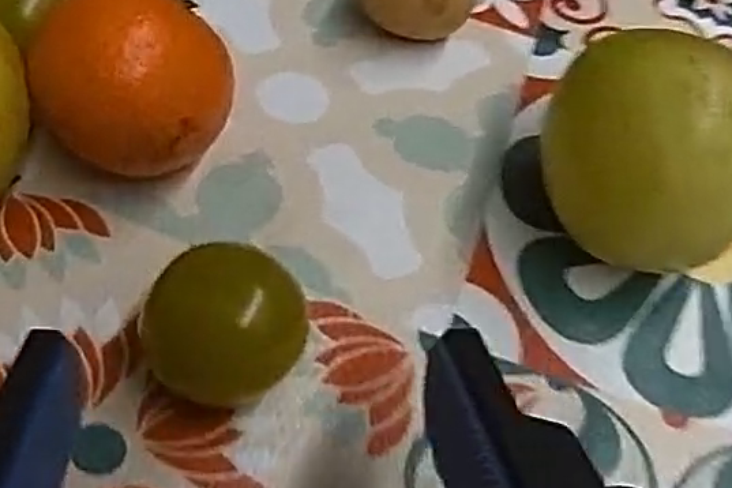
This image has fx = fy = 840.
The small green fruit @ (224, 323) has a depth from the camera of 13cm.
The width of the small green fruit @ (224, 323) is 3cm.
